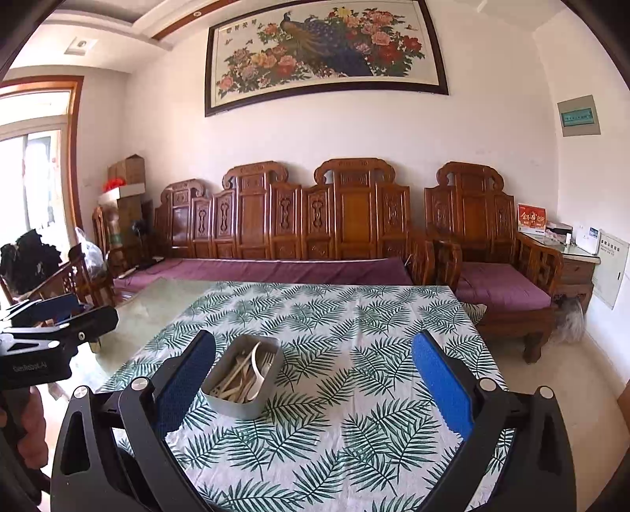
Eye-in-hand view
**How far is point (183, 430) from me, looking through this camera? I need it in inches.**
13.2 inches

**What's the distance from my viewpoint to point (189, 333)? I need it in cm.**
64.8 centimetres

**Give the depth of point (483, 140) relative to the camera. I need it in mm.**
1176 millimetres

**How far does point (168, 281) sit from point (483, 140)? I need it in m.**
2.097 metres

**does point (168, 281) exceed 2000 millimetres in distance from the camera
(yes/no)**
no

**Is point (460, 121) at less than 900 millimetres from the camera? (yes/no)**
no

